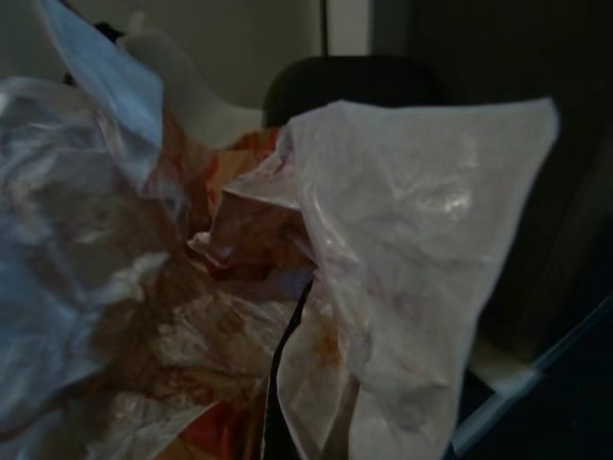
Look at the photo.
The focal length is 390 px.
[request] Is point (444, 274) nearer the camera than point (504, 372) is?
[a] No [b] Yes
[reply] b
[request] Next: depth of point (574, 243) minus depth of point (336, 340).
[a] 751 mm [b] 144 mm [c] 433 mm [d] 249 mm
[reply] a
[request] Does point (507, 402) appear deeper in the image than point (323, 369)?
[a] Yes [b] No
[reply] a
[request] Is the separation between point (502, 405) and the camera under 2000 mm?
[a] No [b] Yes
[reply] b
